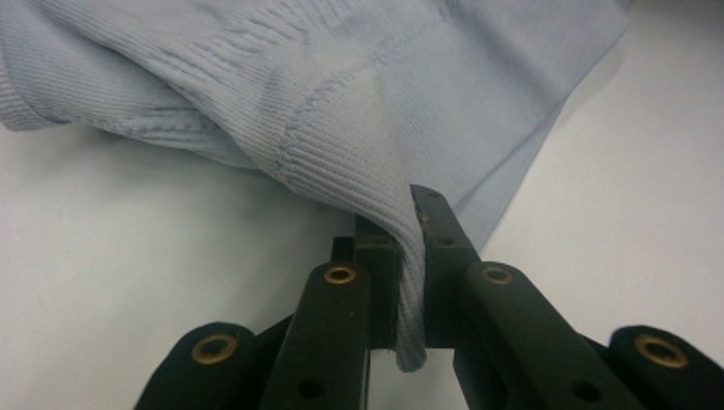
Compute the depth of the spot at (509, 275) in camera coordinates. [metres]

0.072 m.

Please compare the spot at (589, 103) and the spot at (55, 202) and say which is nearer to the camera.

The spot at (55, 202).

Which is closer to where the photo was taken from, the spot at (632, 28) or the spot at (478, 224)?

The spot at (478, 224).

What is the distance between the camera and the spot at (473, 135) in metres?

0.136 m.

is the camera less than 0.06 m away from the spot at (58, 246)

No.

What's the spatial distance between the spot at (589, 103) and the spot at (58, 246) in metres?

0.210 m.

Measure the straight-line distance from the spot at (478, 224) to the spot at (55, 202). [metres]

0.145 m.

